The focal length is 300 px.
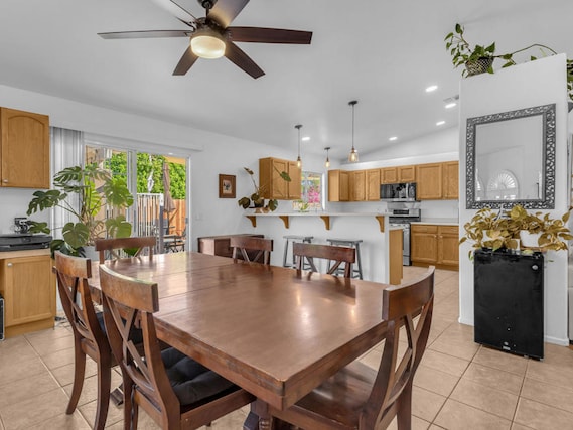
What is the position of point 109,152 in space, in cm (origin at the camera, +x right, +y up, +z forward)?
(-249, 88, 417)

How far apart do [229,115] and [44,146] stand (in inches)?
94.0

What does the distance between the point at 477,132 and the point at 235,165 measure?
388cm

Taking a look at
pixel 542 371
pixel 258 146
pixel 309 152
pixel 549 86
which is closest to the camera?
pixel 542 371

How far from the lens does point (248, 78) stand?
360 cm

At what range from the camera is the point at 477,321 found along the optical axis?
2776 mm

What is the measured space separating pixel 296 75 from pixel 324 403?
346cm

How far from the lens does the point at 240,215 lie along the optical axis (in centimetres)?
581

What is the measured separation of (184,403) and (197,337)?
0.37 meters

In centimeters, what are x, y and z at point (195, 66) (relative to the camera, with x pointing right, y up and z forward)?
(-98, 160, 324)

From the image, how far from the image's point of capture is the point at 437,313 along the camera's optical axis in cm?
357

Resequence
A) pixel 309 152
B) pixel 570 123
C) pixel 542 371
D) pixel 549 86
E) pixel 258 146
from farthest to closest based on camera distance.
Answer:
pixel 309 152 → pixel 258 146 → pixel 570 123 → pixel 549 86 → pixel 542 371

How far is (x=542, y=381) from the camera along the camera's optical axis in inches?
87.5

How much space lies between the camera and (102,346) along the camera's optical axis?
1.53m

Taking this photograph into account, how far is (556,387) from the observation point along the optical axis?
7.04 ft

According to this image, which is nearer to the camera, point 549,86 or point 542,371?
point 542,371

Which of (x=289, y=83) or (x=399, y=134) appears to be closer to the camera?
(x=289, y=83)

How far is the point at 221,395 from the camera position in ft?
3.93

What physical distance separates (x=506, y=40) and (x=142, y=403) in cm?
465

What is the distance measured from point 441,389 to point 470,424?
0.35 metres

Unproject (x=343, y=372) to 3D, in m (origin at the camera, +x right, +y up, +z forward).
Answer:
(0.24, -0.67, 1.32)

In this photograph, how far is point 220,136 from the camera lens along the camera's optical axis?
215 inches

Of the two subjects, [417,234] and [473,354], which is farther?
[417,234]
